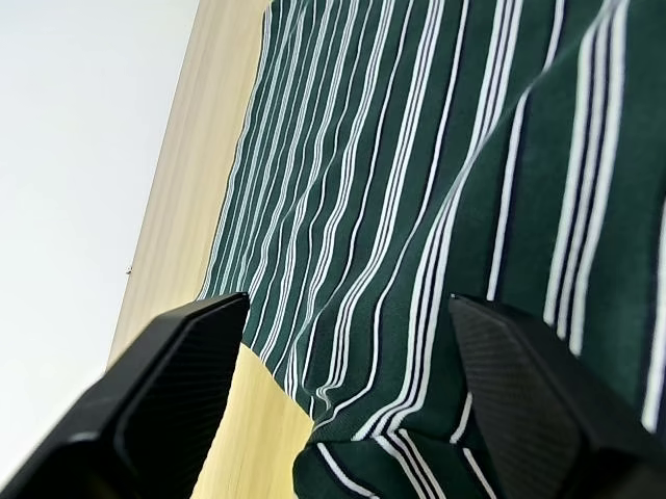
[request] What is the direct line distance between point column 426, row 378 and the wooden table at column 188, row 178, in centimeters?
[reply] 45.5 centimeters
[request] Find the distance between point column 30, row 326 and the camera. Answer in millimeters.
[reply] 619 millimeters
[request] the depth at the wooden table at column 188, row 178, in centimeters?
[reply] 44.7 centimeters
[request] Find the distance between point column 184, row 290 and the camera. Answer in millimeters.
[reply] 354 millimeters
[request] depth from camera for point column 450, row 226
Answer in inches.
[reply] 4.2 inches
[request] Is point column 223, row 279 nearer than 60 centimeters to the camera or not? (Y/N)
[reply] Y
